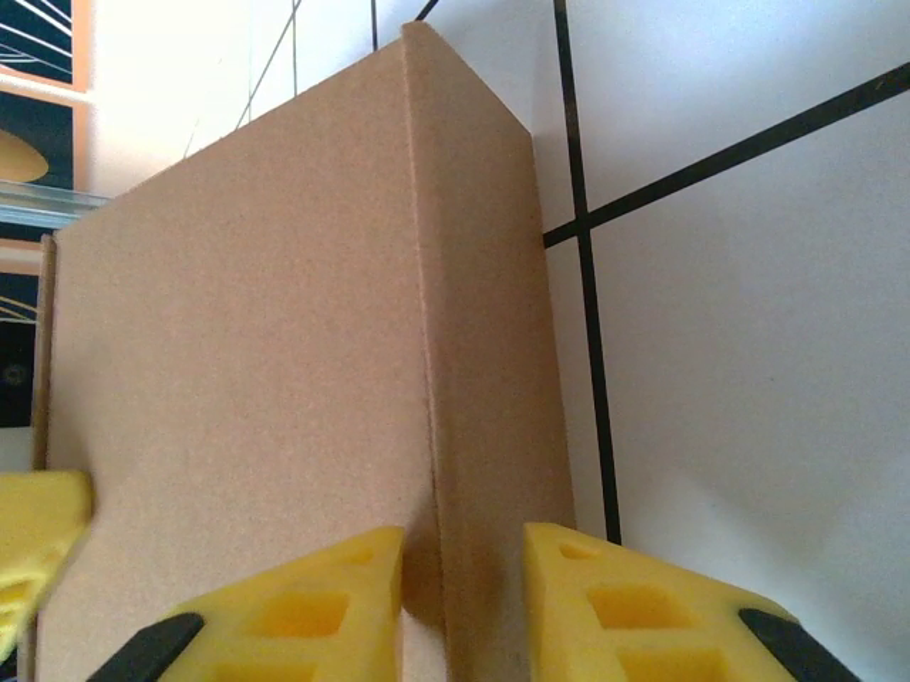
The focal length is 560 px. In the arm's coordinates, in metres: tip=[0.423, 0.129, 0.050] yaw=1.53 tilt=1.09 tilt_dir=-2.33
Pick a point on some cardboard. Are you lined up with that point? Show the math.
Cardboard: pixel (302, 358)
Going straight down, the gripper lands at: (467, 554)
Error right in the image ~ -0.028 m
Error up in the image ~ 0.036 m
Image right, in the arm's axes = (cos(yaw), sin(yaw)) = (cos(1.53), sin(1.53)) = (0.041, 0.999)
Image up, in the arm's axes = (-sin(yaw), cos(yaw)) = (-0.999, 0.041)
Move = error right * image right + error up * image up = -0.028 * (0.041, 0.999) + 0.036 * (-0.999, 0.041) = (-0.037, -0.026) m
Target = tip + move = (0.423, 0.129) + (-0.037, -0.026) = (0.386, 0.103) m
Distance to move = sqrt((-0.037)**2 + (-0.026)**2) = 0.045 m
Lined up (within 0.02 m)? 0.045 >= 0.02, so no
